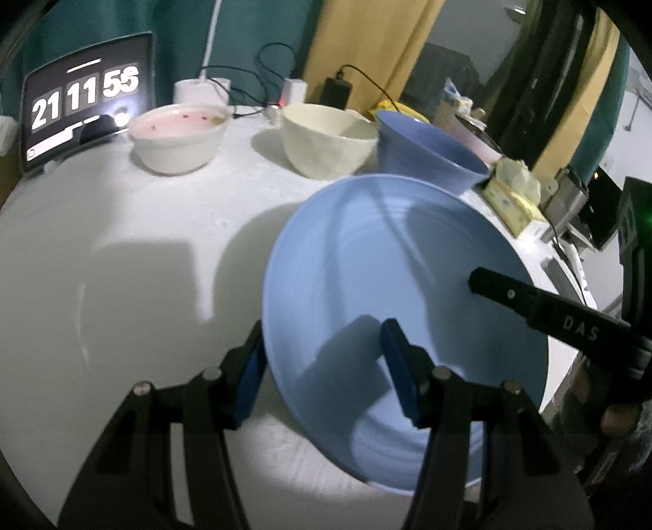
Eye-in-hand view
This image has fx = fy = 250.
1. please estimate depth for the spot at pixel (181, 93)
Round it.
Around 26 cm.
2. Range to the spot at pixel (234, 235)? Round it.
Around 19 cm.
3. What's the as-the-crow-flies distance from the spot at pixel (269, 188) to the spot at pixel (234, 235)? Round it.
Around 8 cm.
